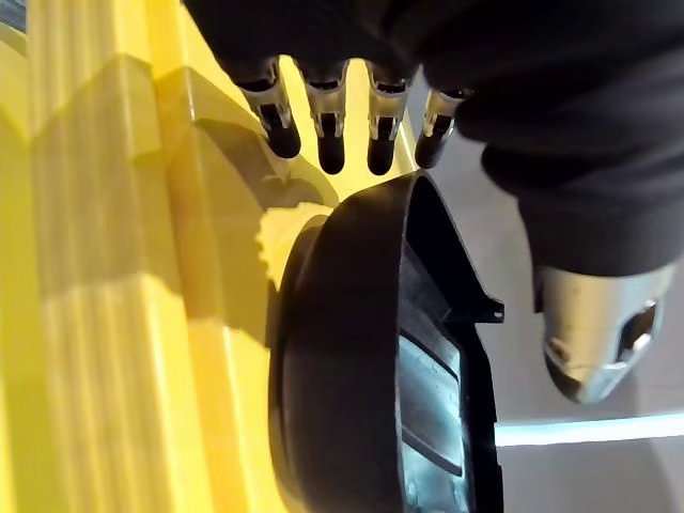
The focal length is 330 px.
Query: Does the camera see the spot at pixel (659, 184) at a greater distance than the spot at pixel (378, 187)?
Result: No
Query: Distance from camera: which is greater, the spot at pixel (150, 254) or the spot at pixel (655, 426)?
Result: The spot at pixel (655, 426)
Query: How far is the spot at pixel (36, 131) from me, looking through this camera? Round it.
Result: 4 inches
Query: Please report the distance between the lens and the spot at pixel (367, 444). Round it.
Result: 3 inches
